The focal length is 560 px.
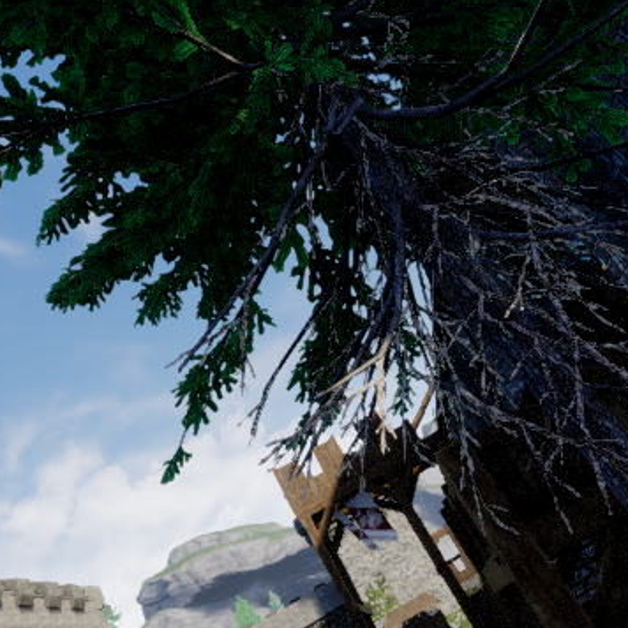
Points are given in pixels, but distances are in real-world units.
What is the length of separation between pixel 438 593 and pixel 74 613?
31.1m

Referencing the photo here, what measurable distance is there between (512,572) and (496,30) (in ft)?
14.1

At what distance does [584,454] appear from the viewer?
3042mm

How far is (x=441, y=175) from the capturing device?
368 inches

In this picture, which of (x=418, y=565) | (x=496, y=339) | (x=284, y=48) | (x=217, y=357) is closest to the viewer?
(x=284, y=48)

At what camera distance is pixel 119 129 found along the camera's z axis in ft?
14.4

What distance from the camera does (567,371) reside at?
10.3ft

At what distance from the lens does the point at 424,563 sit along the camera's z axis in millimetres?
50779

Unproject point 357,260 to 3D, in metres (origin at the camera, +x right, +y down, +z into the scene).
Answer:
(0.33, -0.37, 4.31)

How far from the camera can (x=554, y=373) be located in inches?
123

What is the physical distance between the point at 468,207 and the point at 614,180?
372 cm

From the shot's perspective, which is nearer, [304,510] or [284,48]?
[284,48]

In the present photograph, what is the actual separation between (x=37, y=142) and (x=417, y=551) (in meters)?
55.4

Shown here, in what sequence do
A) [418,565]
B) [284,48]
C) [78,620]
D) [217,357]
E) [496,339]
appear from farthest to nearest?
[418,565] > [78,620] > [217,357] > [496,339] > [284,48]

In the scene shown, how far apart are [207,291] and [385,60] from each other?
258 cm

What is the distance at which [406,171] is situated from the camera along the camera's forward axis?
3.76 metres

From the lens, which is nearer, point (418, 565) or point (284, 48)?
point (284, 48)

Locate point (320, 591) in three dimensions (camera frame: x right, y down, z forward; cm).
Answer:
(67, 2816, 5373)

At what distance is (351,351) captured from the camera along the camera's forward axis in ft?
12.1

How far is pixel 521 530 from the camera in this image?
4984 millimetres

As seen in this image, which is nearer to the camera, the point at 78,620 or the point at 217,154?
the point at 217,154

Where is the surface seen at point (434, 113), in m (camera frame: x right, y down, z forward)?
(0.70, -1.12, 3.39)

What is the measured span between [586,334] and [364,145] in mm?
6351
